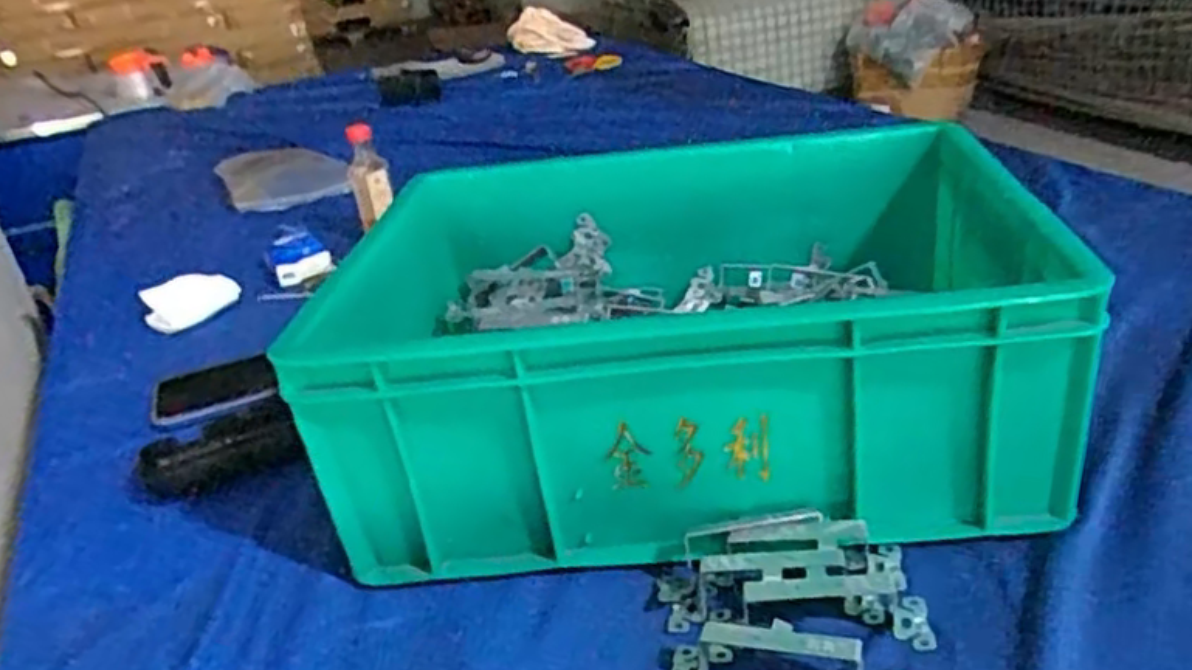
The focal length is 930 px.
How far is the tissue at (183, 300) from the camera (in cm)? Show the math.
Opposite edges: (144, 320), (239, 284)
True size ≈ 9.2 cm
Size in the image = √((239 - 144)² + (320 - 284)²) = 102 px
Depth = focal length × true size / size in the image = 930 × 9.2 / 102 = 83.9 cm
